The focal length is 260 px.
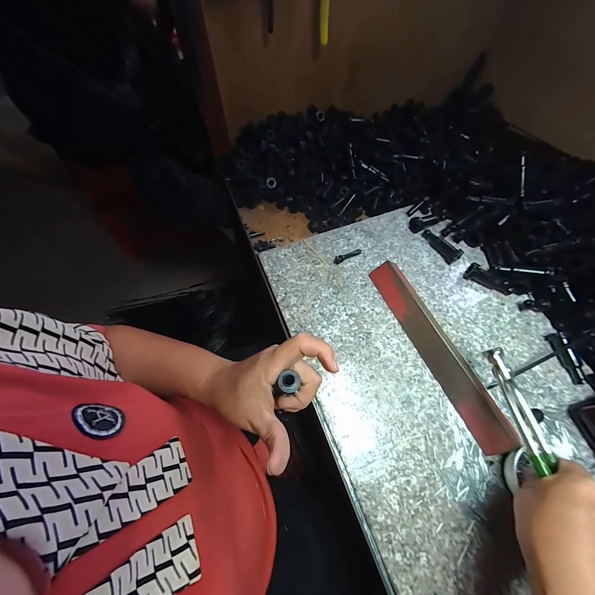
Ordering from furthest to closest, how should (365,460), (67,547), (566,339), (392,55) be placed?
(392,55) > (566,339) > (365,460) > (67,547)

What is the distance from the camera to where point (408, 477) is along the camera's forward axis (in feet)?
0.953

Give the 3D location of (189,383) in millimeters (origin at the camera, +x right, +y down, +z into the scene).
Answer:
(-110, 87, 266)

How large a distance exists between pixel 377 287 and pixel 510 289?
0.198 meters

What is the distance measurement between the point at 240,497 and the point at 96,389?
21.3 cm

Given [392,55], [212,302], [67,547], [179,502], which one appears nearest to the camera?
[67,547]

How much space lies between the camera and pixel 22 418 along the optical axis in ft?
0.561

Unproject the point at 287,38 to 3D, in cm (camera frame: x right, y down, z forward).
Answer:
(-1.6, -40.2, 40.6)

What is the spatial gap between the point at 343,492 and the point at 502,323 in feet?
1.535

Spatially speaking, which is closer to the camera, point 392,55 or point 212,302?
point 392,55

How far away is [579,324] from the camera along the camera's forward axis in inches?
14.02

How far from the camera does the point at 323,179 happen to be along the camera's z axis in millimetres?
488

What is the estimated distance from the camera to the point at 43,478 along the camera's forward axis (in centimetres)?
15.5

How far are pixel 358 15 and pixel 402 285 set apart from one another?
438 mm

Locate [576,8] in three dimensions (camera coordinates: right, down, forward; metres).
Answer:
(0.508, -0.527, 0.477)

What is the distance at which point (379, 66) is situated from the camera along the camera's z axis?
20.21 inches

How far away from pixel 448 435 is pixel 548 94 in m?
0.775

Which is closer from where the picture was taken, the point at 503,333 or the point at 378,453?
the point at 378,453

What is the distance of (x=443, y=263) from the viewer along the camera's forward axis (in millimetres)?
417

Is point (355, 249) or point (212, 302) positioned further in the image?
point (212, 302)

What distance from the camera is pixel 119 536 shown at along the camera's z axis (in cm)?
16.9

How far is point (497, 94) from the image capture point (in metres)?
0.605

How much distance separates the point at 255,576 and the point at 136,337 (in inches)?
11.51
